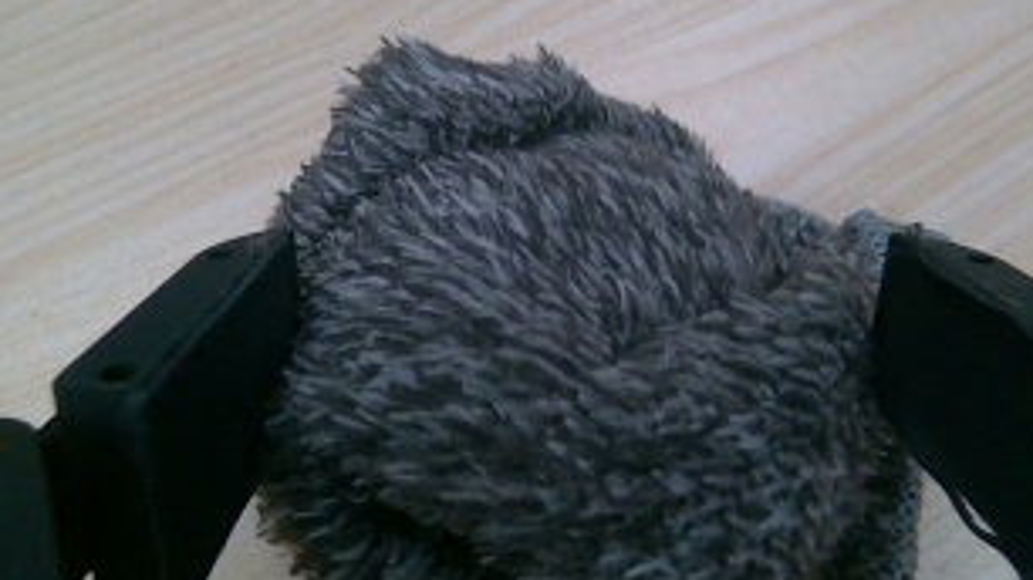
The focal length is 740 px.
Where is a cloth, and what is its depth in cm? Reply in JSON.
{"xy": [589, 453], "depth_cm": 7.7}
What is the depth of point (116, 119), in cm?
17.7
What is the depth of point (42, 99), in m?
0.182
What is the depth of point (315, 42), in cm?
18.3
